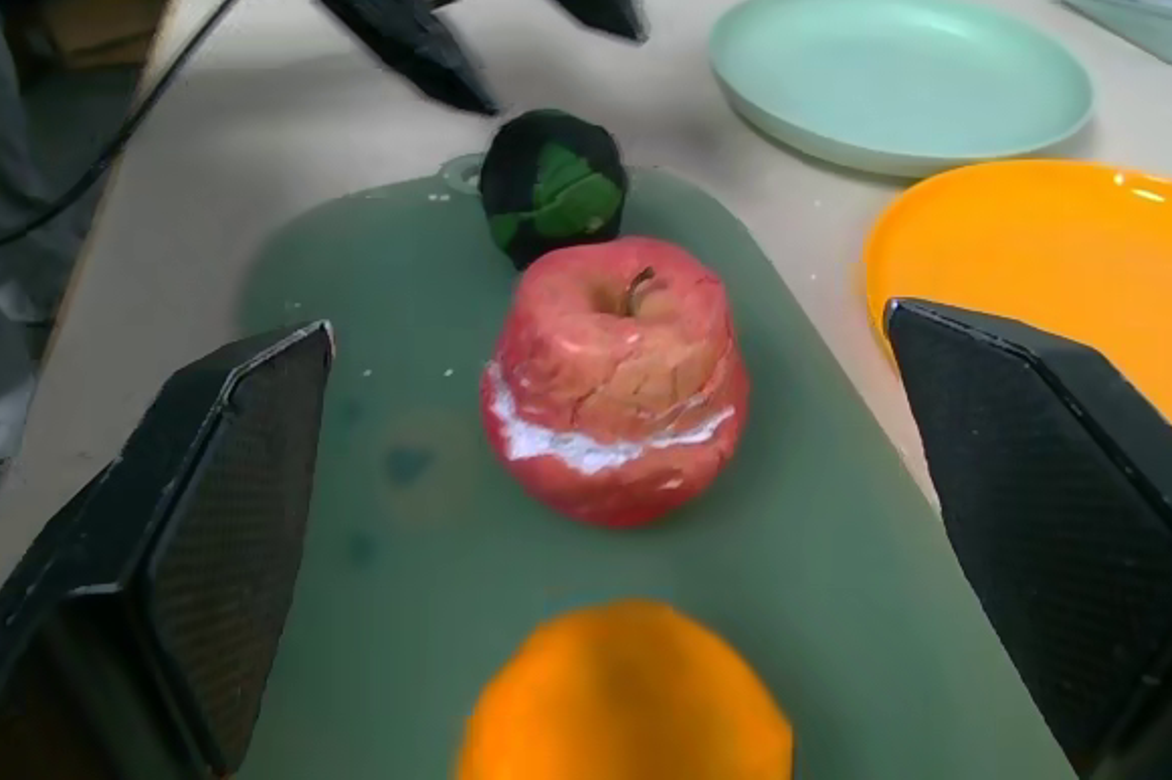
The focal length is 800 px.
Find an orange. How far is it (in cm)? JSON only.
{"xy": [623, 698], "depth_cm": 15.1}
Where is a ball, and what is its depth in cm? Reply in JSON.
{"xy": [550, 180], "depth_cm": 27.7}
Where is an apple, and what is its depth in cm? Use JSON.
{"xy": [615, 376], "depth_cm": 20.1}
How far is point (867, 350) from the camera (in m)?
0.293
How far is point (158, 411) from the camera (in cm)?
7.0
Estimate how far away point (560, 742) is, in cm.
14.6
